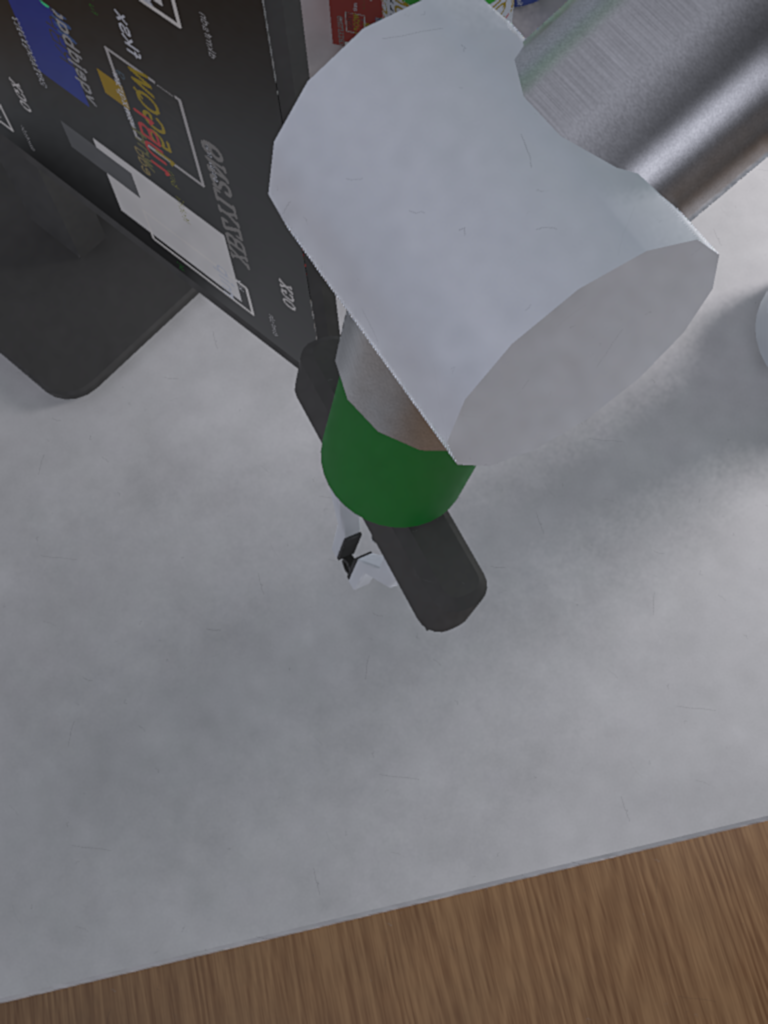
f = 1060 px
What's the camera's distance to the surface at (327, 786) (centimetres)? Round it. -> Around 65 cm.
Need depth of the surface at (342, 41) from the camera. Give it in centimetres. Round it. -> Around 86 cm.
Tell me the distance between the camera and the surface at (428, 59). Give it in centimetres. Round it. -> Around 29 cm.
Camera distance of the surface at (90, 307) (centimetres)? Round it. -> Around 76 cm.
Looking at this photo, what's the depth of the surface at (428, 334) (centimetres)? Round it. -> Around 28 cm.
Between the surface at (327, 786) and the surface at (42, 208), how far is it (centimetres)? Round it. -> Around 45 cm.
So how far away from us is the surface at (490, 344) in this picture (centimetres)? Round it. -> Around 27 cm.
